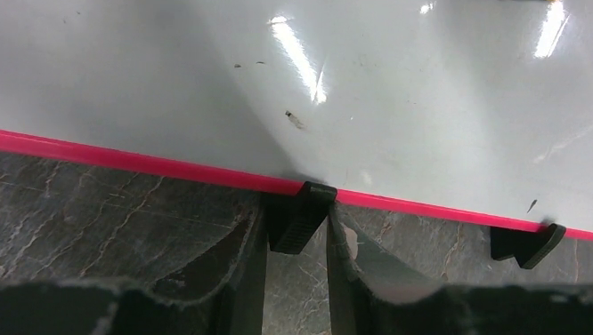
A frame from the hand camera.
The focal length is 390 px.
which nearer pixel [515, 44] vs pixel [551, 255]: pixel [515, 44]
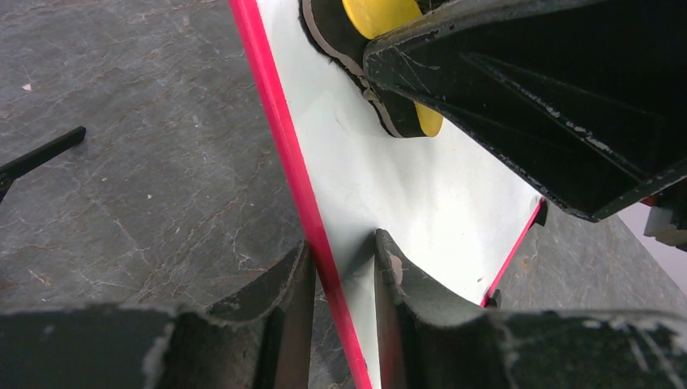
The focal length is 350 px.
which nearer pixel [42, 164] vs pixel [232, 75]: pixel [42, 164]
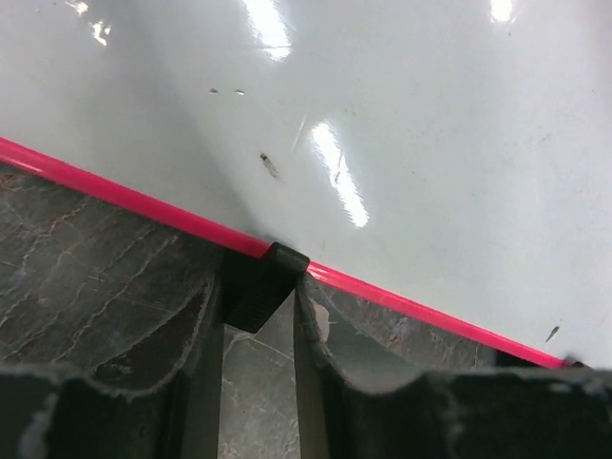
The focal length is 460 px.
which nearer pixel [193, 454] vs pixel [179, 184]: pixel [193, 454]
